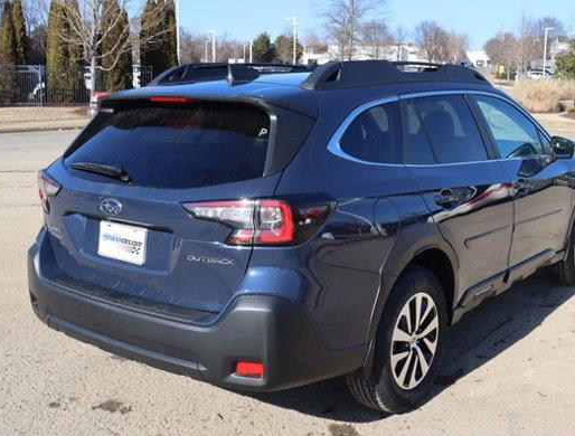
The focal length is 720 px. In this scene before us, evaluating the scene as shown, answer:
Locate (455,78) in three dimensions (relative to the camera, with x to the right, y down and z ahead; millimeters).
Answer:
(1083, -896, 4594)

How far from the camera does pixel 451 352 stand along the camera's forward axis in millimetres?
4595

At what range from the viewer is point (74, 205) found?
361cm

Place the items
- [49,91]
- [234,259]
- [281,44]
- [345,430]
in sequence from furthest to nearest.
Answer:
1. [281,44]
2. [49,91]
3. [345,430]
4. [234,259]

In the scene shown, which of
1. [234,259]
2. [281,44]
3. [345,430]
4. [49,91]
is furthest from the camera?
[281,44]

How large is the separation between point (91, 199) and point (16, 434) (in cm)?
119

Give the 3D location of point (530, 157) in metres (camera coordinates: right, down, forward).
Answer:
(1.70, -0.43, 4.98)

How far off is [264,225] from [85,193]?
41.6 inches

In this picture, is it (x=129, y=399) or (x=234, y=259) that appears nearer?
(x=234, y=259)

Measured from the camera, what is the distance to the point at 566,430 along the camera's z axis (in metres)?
3.58

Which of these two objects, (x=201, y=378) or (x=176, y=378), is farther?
(x=176, y=378)

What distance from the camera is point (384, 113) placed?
12.4 ft

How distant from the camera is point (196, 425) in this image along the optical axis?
3628 mm

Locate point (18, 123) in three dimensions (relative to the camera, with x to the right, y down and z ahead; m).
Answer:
(-9.73, -3.42, 26.21)

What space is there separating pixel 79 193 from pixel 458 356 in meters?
2.52

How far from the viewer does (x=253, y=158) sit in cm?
317

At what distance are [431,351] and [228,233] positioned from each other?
4.90 feet

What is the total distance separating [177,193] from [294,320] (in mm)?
766

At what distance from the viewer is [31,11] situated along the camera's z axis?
2296 inches

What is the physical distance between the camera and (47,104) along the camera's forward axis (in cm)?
3418

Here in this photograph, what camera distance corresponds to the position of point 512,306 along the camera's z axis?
5524 millimetres

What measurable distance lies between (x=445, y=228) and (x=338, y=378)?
3.64 ft

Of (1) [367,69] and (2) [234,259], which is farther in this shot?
(1) [367,69]
